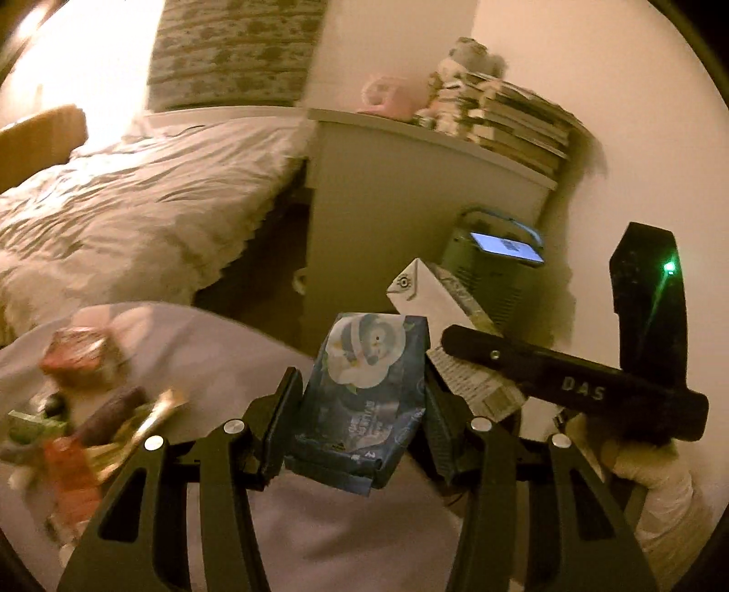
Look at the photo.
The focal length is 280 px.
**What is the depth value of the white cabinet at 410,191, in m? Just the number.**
0.574

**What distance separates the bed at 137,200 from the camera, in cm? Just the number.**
65.8

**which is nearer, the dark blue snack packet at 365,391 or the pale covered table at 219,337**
dark blue snack packet

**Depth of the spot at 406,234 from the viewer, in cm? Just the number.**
64.1

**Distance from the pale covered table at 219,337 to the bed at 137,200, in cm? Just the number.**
81.3

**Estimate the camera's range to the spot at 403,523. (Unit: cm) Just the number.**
14.8

